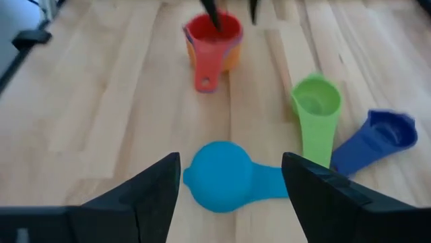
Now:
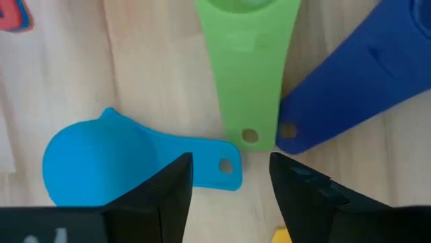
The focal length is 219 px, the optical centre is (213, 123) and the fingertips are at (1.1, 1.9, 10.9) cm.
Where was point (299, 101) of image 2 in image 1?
[339, 154]
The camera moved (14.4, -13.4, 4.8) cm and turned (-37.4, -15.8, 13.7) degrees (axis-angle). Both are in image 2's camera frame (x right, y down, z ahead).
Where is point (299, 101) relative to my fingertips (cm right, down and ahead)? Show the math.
Same point in image 1: (339, 154)
Lens distortion: small
With the camera's turn undone = (339, 154) rotated by (37.4, 15.8, -13.7) degrees = (467, -76)
Disparity in y = -76 - 101 = -177 px
Pixels from centre = -76 - 123 = -199 px
Depth = (focal length · move down - pixels from centre · move ahead) / disparity = (219 · (-13.4) - (-199) · 4.8) / (-177) = (-2934.6 - (-955.2)) / (-177) = -1979.4 / (-177) = 11.2 cm
Right of the camera = (x - centre x) · depth / focal length = (299 - 213) · 11.2 / 219 = 4.4 cm
Down from the camera = (y - centre y) · depth / focal length = (101 - 123) · 11.2 / 219 = -1.1 cm
Offset = (right, down, depth) - fingertips = (4.4, -1.1, 11.2) - (1.1, 1.9, 10.9) = (3.3, -3.0, 0.3) cm
Between the fingers? no
